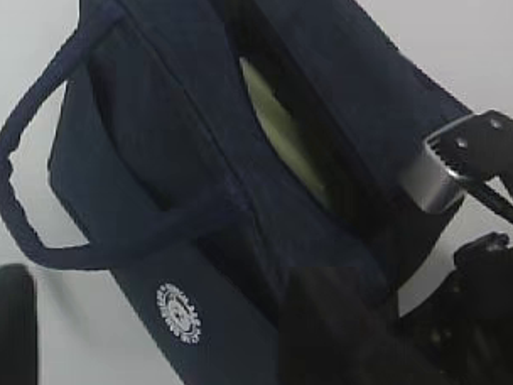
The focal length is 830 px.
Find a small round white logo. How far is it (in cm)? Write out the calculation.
Pixel: (179, 313)
Opposite edges: (162, 286), (196, 343)
Size in the image = √((196 - 162)² + (343 - 286)²) = 66 px
Actual size ≈ 3.3 cm
Distance = focal length · actual size / size in the image = 830 · 3.3 / 66 = 41.5 cm
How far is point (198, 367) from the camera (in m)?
0.443
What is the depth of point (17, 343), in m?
0.103
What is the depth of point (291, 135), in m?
0.395
